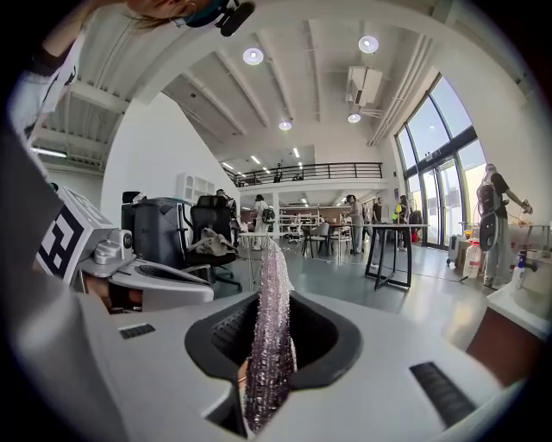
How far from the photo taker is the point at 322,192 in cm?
585.7

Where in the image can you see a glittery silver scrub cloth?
(272, 327)

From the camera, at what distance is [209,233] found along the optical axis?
4.614 feet

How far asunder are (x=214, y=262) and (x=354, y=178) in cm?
608.7

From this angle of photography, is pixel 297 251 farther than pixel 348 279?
Yes

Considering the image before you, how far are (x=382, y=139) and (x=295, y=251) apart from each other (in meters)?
6.297

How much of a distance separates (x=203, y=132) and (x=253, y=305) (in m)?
8.071

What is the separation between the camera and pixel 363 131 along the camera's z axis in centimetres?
484.4

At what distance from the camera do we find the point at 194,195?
259.4 cm

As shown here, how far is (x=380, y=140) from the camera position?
14.602 feet

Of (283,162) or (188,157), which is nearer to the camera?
(188,157)

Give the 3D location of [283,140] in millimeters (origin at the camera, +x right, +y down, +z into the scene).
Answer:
(245, -4138, 5757)

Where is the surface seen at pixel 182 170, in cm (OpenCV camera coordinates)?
(-213.1, -119.2, 238.2)

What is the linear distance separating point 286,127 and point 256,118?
5.826ft

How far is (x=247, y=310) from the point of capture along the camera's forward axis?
0.072m

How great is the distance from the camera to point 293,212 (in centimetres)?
634.3

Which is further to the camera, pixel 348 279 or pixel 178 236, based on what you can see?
pixel 348 279

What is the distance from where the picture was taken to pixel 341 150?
211.00 inches
